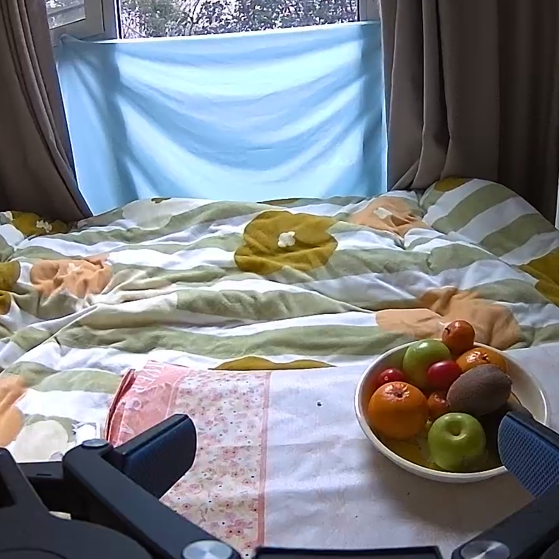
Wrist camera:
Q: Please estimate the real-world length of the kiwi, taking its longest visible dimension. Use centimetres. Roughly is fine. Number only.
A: 6
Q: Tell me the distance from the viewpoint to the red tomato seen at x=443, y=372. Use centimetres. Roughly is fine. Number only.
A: 46
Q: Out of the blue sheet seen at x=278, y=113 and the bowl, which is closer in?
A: bowl
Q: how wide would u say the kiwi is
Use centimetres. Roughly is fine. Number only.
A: 4
